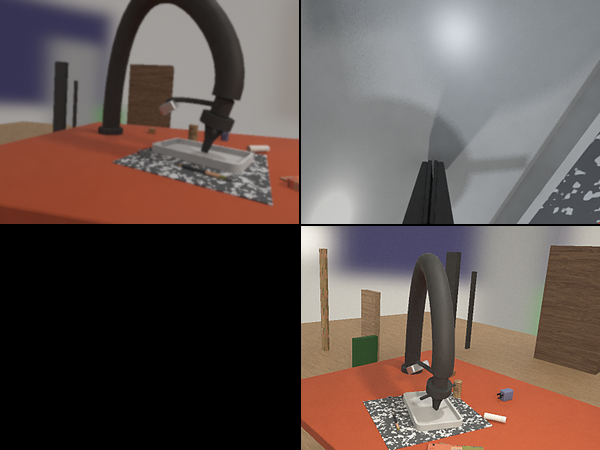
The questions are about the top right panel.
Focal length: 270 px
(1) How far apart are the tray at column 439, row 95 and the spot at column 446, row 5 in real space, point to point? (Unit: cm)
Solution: About 3.5 cm, straight-line.
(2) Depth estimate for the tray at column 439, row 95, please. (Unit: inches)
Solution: 4.4 in, roughly.
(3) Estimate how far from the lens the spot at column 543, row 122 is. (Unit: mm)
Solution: That's 124 mm.
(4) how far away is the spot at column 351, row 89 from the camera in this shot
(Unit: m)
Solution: It's roughly 0.105 m from the lens.
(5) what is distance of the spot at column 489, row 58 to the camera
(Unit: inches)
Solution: It's about 4.1 in away.
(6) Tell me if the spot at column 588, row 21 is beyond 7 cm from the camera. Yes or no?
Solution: yes
